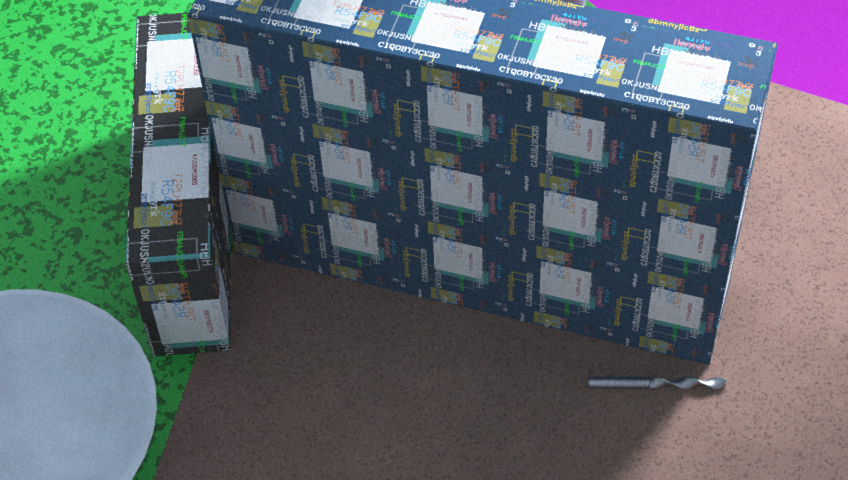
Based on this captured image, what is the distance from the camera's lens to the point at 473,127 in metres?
0.780

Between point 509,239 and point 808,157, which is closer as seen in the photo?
point 509,239

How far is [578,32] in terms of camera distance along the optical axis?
2.501ft

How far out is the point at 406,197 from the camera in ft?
2.752

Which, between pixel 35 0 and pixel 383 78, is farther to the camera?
pixel 35 0

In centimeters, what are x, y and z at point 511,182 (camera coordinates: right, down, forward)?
(4.3, -2.8, 80.4)

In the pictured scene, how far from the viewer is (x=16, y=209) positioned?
37.50 inches

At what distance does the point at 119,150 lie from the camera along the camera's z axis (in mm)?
977

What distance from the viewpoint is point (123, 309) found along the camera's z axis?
0.907 meters

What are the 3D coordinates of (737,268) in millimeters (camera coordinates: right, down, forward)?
(174, 16, 912)

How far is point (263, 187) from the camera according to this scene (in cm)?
87.0

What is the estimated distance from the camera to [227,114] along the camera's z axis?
830 millimetres

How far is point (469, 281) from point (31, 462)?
24.6cm

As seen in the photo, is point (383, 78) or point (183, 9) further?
point (183, 9)

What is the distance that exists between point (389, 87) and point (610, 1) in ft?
4.506

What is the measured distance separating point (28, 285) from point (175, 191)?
0.129 metres

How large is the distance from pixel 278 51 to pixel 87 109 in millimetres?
257
